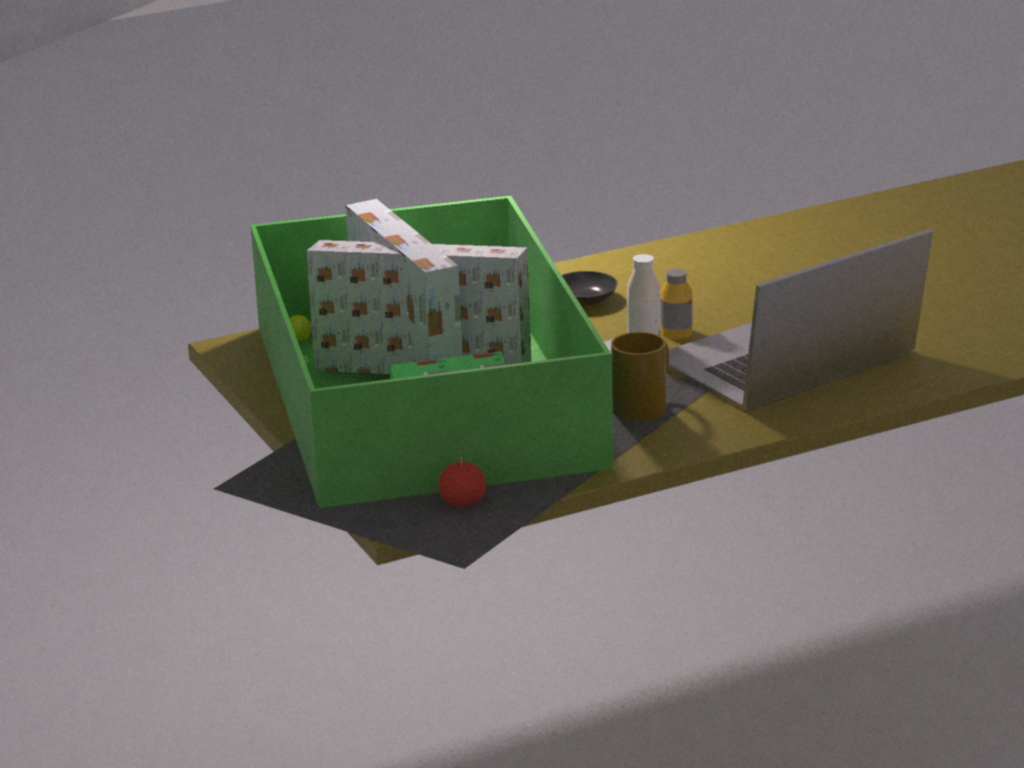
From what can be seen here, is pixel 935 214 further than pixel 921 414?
Yes

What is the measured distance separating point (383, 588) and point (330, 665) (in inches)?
10.66

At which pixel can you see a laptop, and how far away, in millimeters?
(815, 326), 3515 millimeters

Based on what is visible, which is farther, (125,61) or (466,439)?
(125,61)

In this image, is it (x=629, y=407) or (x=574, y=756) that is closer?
(x=629, y=407)

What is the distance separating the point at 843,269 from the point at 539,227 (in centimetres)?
265.8

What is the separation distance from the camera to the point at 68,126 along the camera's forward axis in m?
6.892

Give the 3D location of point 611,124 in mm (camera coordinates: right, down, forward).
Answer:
(268, -699, 6764)

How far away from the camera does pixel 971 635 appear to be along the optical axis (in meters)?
4.342

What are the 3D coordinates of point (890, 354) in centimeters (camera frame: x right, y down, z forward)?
(54.9, -4.3, 364.3)

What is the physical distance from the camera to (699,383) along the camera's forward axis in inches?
141.35

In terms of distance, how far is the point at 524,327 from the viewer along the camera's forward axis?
140.68 inches

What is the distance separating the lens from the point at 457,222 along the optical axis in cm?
382.2

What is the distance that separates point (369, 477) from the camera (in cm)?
329.7

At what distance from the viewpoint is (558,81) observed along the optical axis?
7103 mm

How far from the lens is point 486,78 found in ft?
23.451

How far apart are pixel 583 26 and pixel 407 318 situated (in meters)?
4.106

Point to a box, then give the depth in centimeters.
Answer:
[378, 305], 359.6 centimeters

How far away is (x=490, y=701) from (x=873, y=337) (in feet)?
3.324
